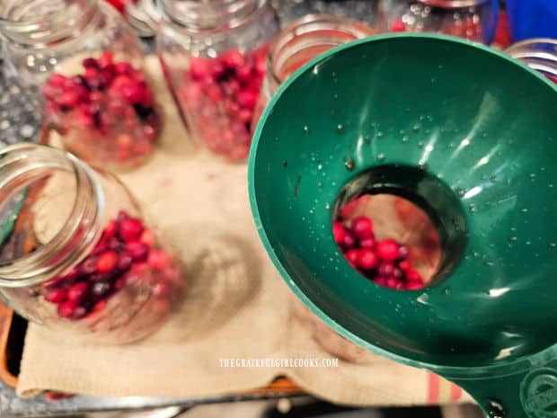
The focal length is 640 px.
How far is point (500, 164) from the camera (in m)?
0.42
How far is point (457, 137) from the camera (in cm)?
43.0
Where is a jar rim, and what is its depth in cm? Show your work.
Pixel: (310, 29)
Edges: (267, 57), (362, 22)
Span in pixels = √((362 - 267)² + (57 - 22)²) = 101 px
Physical span ≈ 7.8 cm
Distance = focal length · physical span / span in pixels = 640 · 7.8 / 101 = 49.4 cm
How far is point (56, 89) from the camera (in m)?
0.52
